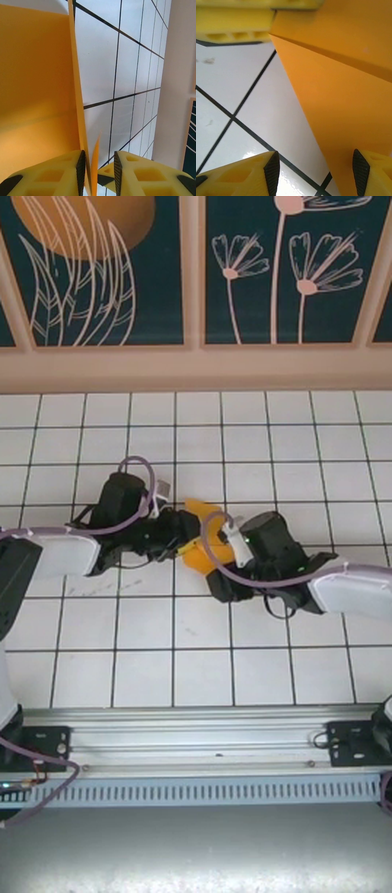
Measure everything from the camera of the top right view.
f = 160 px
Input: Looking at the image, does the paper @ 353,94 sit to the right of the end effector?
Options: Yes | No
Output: Yes
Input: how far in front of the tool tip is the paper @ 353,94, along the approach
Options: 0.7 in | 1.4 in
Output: 1.4 in
